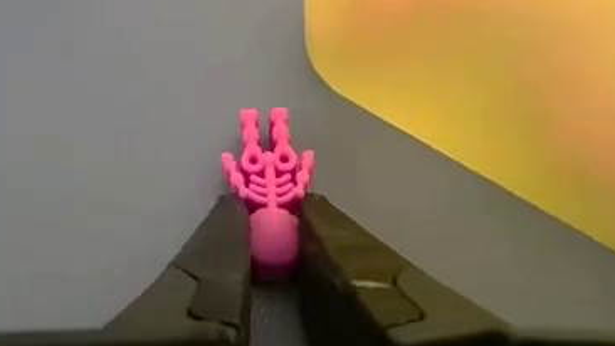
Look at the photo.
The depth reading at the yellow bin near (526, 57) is 83 mm.
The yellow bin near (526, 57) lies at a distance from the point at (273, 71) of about 63 mm.
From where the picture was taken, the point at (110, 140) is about 117 mm away.
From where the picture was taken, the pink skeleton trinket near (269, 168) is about 106 mm away.
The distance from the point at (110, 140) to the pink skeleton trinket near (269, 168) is 38 mm.
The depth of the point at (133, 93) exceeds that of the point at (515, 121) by 26 mm.
